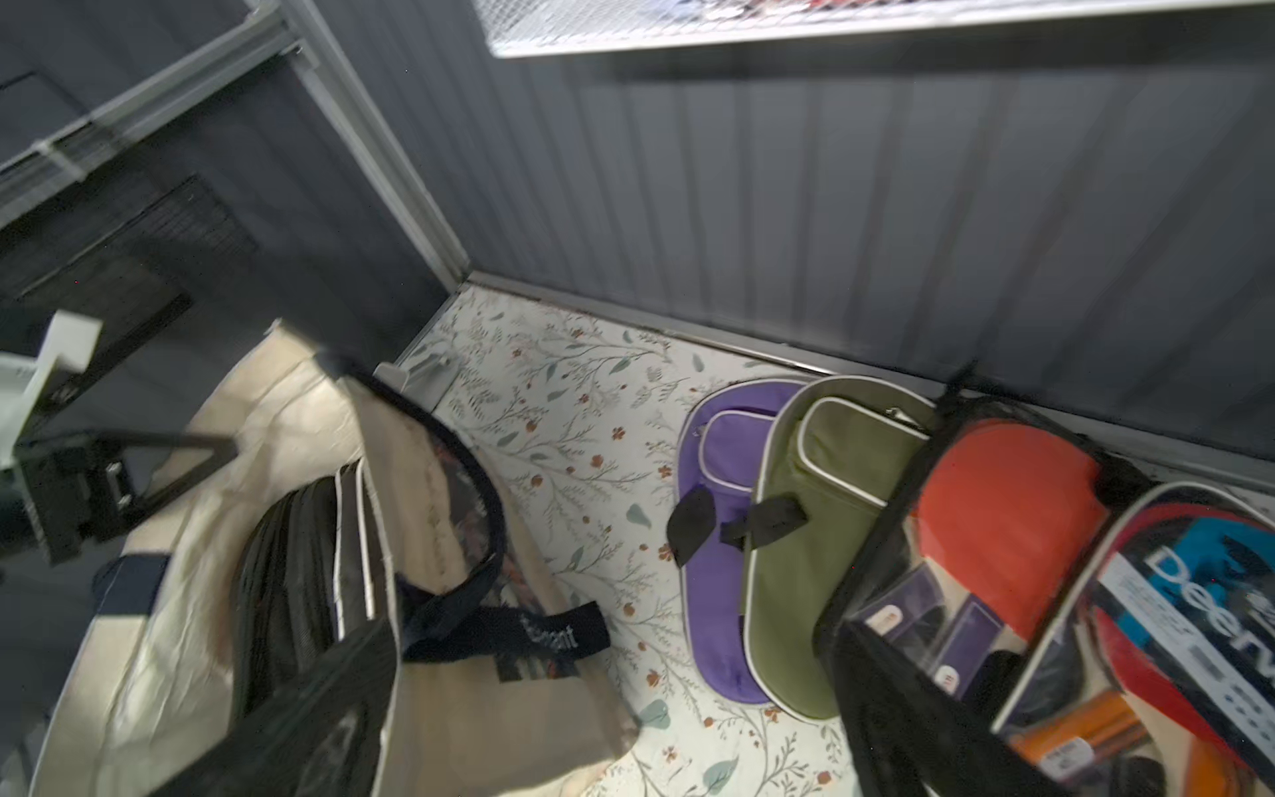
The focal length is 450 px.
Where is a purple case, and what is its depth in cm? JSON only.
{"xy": [728, 424], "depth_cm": 47.3}
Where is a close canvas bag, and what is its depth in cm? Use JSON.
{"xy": [143, 707], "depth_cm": 29.3}
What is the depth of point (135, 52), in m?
0.462
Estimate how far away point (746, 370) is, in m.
0.537
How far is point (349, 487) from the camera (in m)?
0.376
